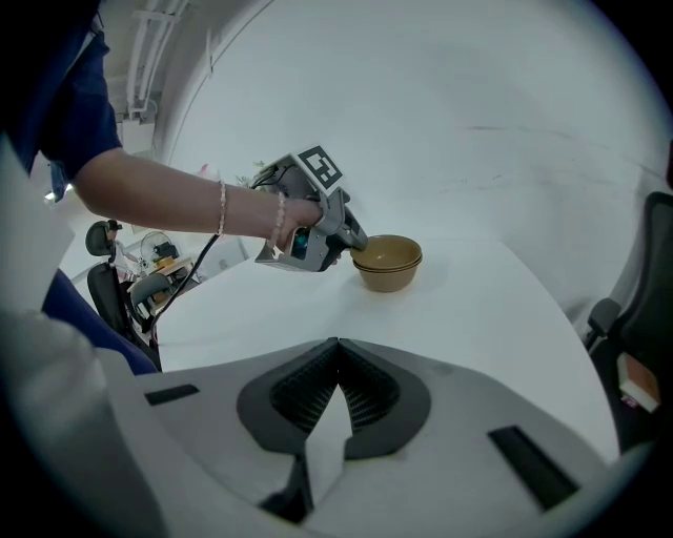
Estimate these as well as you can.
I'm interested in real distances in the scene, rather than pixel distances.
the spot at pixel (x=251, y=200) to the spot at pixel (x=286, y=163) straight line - 2.3 inches.
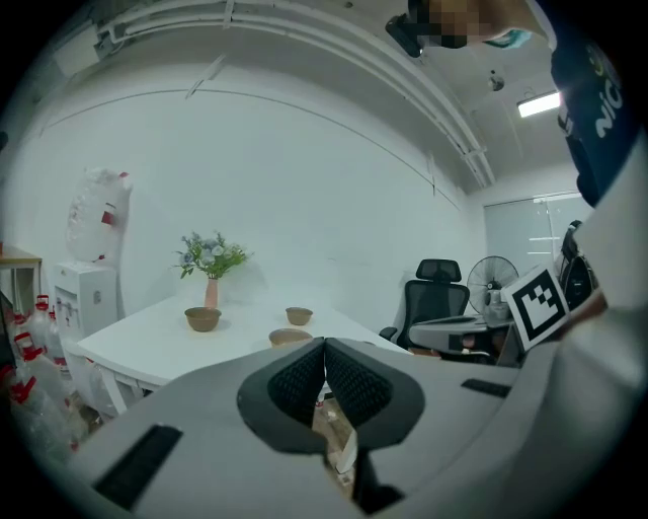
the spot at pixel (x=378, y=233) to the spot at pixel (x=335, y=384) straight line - 45.2 inches.
